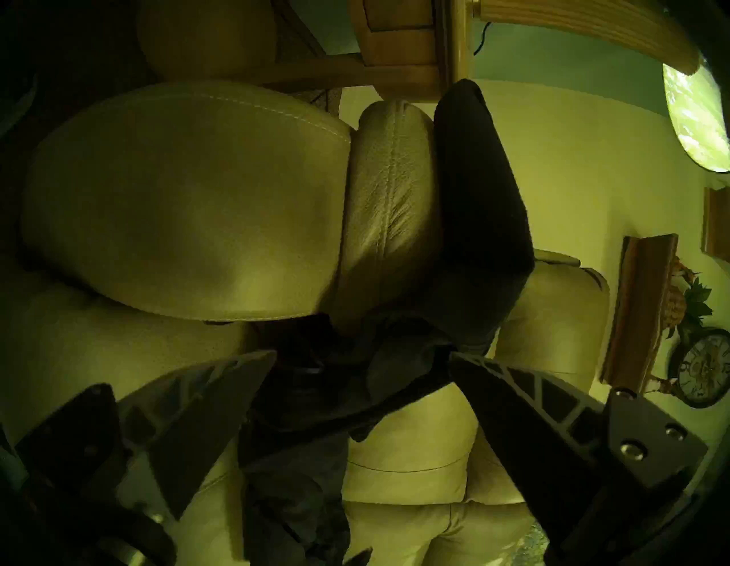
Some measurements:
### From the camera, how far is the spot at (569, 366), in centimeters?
About 59.7 cm.

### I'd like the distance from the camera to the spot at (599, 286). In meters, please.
About 0.617 m.

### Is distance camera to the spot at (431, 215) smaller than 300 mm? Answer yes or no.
yes

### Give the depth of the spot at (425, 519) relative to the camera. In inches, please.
27.0 in from the camera.

